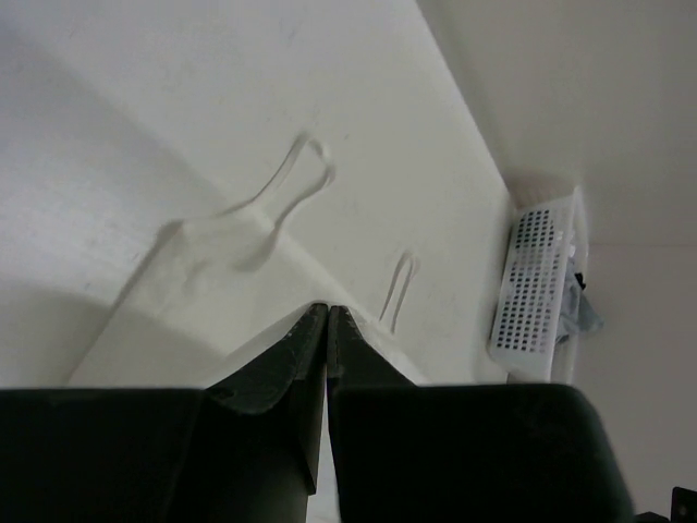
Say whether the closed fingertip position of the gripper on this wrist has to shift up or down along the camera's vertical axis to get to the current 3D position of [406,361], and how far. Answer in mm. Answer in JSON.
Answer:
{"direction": "down", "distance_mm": 90}

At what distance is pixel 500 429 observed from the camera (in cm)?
3.2

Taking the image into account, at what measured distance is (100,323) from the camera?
21.8 cm

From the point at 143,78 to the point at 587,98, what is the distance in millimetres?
544

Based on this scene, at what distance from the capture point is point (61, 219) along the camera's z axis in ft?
0.659

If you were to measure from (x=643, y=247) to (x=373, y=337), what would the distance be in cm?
70.8

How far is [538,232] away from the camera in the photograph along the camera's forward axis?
2.377ft

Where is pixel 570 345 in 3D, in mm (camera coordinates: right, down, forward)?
(453, 154, 831)

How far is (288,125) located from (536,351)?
1.718 ft

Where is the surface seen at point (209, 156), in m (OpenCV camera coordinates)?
(-0.081, -0.069, 0.263)

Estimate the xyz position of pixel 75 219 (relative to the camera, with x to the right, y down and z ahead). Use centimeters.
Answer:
(-13.0, -2.4, 20.6)

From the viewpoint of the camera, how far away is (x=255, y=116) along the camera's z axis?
28.9 centimetres

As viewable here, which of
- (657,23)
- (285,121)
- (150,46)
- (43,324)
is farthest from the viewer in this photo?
(657,23)

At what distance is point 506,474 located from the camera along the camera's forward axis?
30 mm

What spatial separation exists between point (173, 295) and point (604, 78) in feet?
1.803

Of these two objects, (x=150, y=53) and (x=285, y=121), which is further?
(x=285, y=121)

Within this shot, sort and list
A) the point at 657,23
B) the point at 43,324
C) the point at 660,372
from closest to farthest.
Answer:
the point at 43,324, the point at 657,23, the point at 660,372

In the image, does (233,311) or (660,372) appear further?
(660,372)

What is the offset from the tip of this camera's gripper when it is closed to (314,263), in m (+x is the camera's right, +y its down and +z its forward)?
(-0.017, -0.020, 0.198)

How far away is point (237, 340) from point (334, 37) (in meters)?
0.256

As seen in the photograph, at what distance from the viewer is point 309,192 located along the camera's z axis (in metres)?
0.338

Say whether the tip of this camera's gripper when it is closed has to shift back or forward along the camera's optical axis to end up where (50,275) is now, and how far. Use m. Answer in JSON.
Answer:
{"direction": "forward", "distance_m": 0.049}

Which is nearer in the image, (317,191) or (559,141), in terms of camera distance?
(317,191)

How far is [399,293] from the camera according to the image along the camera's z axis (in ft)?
1.512

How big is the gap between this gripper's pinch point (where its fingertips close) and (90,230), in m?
0.140

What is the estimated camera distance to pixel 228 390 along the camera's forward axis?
7.6 cm

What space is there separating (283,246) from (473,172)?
0.392m
